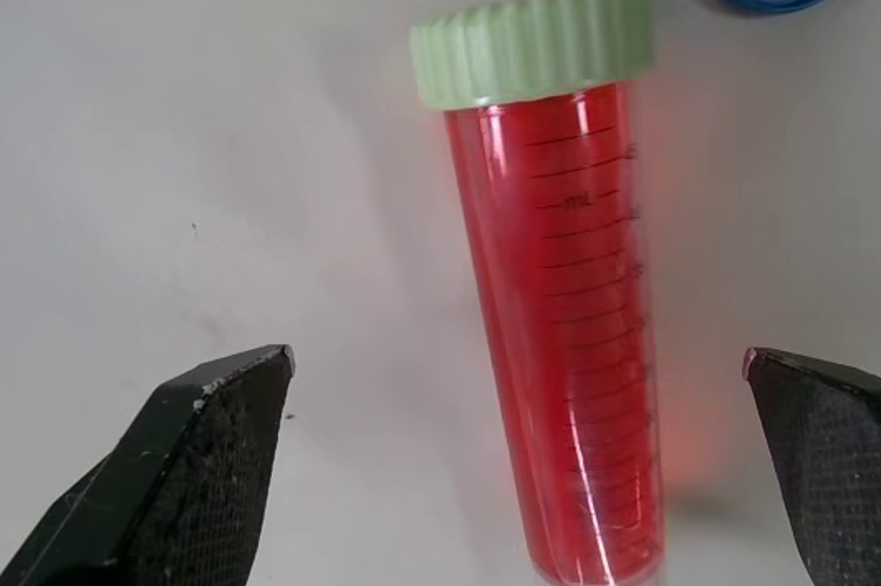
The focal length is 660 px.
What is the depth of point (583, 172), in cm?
9.3
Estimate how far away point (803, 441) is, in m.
0.08
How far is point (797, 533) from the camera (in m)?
0.09
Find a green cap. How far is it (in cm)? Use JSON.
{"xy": [580, 37], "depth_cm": 8.6}
